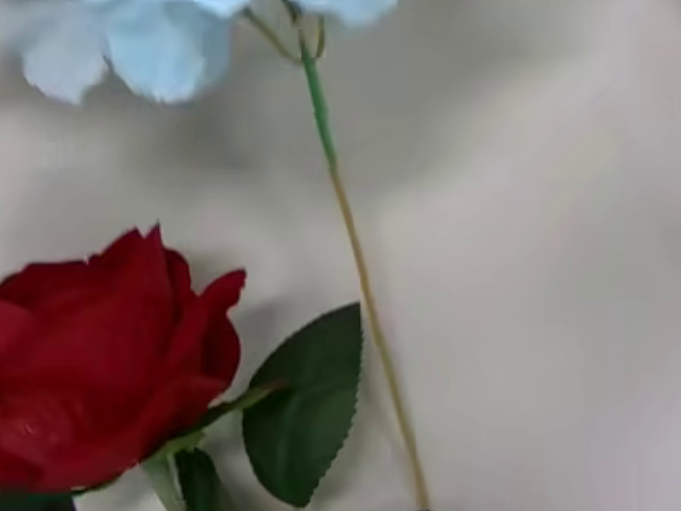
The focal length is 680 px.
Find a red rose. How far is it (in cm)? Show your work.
Pixel: (71, 373)
Opposite edges: (108, 248), (108, 478)
Span in pixels = 478 - 248 = 230 px
Physical span ≈ 6.6 cm
Distance = focal length * physical span / span in pixels = 680 * 6.6 / 230 = 19.5 cm
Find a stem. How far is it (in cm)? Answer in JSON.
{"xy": [162, 477], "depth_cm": 20.8}
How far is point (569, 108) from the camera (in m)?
0.295
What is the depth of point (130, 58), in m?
0.167
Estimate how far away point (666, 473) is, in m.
0.287
